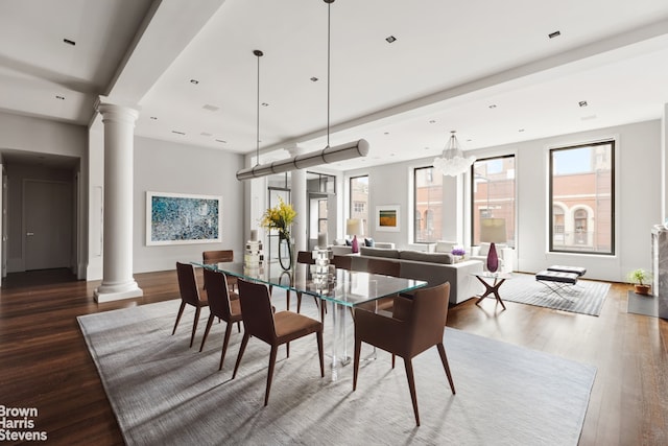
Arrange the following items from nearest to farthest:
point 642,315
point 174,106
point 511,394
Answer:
point 511,394, point 642,315, point 174,106

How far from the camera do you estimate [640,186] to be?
6.22 m

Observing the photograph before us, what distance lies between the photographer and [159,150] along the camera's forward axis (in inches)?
299

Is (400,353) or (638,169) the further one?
(638,169)

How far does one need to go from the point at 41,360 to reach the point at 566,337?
512 cm

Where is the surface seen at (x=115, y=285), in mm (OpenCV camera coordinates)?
(-3379, 968, 4891)

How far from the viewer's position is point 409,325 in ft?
6.53

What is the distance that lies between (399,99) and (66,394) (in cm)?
512

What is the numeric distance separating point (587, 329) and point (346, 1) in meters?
4.32

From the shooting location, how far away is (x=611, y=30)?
3.16 meters

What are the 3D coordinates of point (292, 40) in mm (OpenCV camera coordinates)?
(-438, -1941, 3363)

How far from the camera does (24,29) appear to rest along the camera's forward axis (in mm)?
3168

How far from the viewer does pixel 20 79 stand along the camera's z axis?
4250mm

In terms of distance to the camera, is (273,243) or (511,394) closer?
(511,394)

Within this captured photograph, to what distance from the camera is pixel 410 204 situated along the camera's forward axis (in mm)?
10047

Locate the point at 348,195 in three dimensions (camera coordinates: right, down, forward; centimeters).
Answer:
(52, -101, 1177)

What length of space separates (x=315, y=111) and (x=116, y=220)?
3649 millimetres

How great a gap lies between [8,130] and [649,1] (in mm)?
9140

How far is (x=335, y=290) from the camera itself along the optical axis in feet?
7.79

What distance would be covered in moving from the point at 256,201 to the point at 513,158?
6.91 m

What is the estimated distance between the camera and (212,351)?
9.87 ft

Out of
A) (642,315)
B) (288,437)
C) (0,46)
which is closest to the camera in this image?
(288,437)

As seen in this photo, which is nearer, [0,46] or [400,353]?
[400,353]
